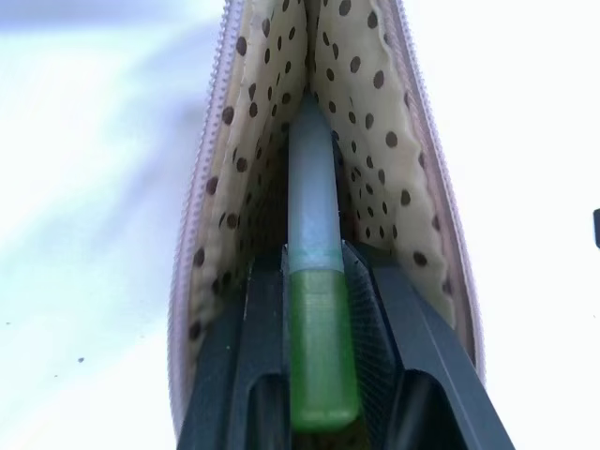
Looking through the camera, the light green marker @ [317, 308] is about 3.2 inches away.
The picture puts the point at [127, 244] at a depth of 6.4 inches.
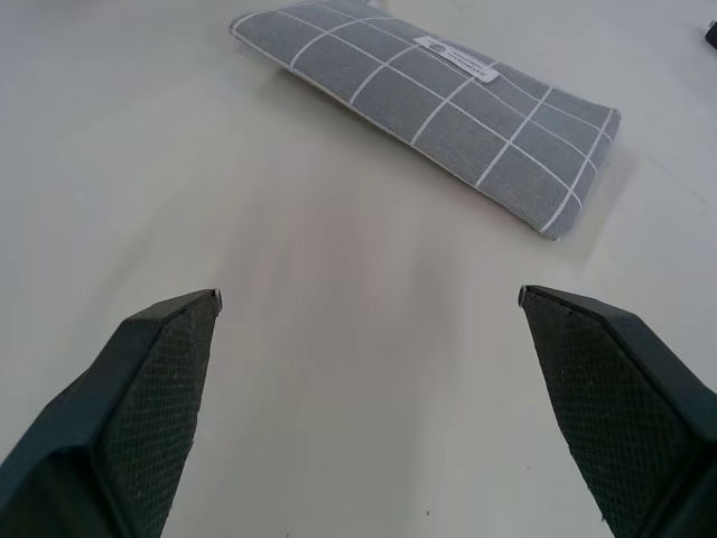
Looking through the camera, the pouch @ [431, 101] is about 8.7 inches away.
The picture puts the point at [310, 224] at a depth of 8.0 inches.
